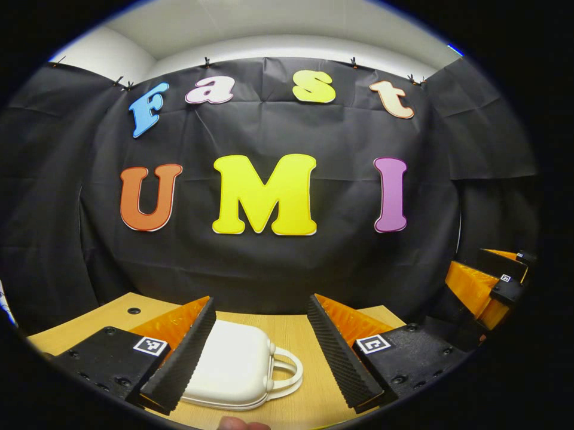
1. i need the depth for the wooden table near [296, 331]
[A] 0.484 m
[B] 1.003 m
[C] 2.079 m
A
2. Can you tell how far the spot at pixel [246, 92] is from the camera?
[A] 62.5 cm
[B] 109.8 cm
A
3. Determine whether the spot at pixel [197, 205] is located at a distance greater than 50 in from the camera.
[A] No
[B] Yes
A
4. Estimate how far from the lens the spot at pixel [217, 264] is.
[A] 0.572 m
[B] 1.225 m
A
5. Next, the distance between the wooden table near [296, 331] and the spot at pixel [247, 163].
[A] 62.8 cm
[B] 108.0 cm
A
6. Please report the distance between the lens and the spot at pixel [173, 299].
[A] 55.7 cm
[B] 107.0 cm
A
